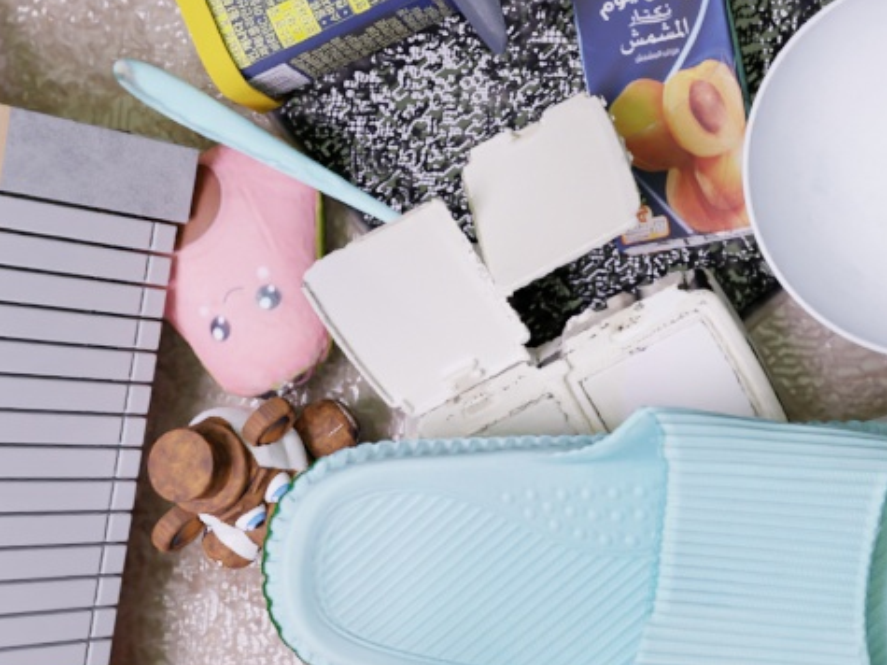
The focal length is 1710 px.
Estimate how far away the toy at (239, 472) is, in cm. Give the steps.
Edges: (289, 401), (158, 549)
True size ≈ 8.0 cm
Apparent size = sqrt((289 - 158)^2 + (549 - 401)^2) = 198 px
Distance = focal length * true size / apparent size = 1710 * 8.0 / 198 = 69.1 cm
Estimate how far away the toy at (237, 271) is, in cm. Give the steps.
Edges: (246, 155), (246, 397)
True size ≈ 10.1 cm
Apparent size = 397 - 155 = 242 px
Distance = focal length * true size / apparent size = 1710 * 10.1 / 242 = 71.4 cm
